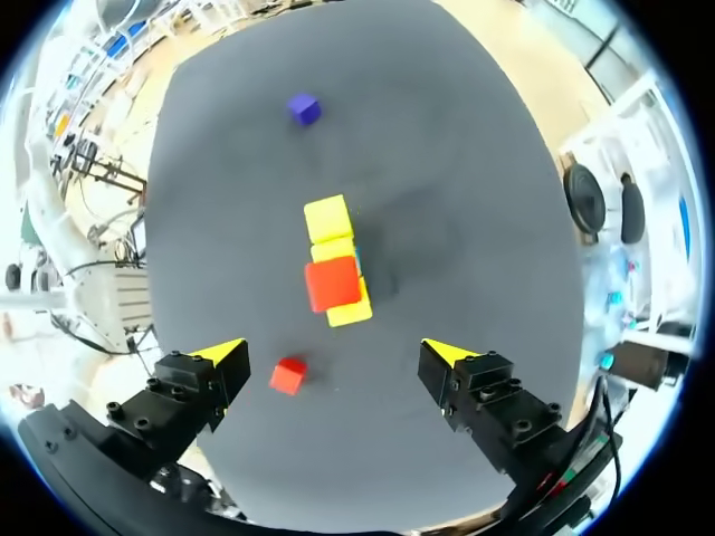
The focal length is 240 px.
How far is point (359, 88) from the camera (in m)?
0.269
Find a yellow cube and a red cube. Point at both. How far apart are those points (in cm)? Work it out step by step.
Yellow cube: at (326, 214), depth ≈ 17.1 cm
Red cube: at (331, 279), depth ≈ 14.0 cm
Difference across the image ≈ 4.5 cm
Depth difference = 17.1 − 14.0 = 3.1 cm
Total distance = √(difference across the image² + depth difference²) = √(4.5² + 3.1²) = 5.5 cm
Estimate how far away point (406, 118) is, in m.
0.259
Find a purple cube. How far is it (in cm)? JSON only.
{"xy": [304, 106], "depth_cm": 24.5}
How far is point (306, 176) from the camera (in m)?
0.270
